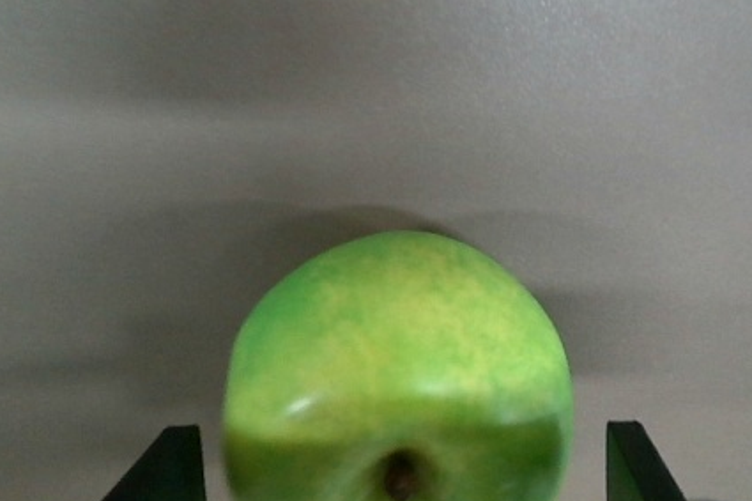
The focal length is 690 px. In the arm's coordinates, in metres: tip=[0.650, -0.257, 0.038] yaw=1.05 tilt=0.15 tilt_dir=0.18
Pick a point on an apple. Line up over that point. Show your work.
Apple: at (397, 404)
Spot straight below the gripper: (404, 436)
Offset right in the picture: about -0.002 m
Offset up in the picture: about 0.023 m
Picture right, in the arm's axes = (cos(yaw), sin(yaw)) = (cos(1.05), sin(1.05)) = (0.498, 0.867)
Picture up, in the arm's axes = (-sin(yaw), cos(yaw)) = (-0.867, 0.498)
Move = offset right * picture right + offset up * picture up = -0.002 * (0.498, 0.867) + 0.023 * (-0.867, 0.498) = (-0.021, 0.010) m
Goal = tip + move = (0.650, -0.257) + (-0.021, 0.010) = (0.629, -0.247) m
Length of the move = sqrt((-0.021)^2 + 0.010^2) = 0.023 m
Lined up before the move (within 0.02 m)? 0.023 >= 0.02, so no
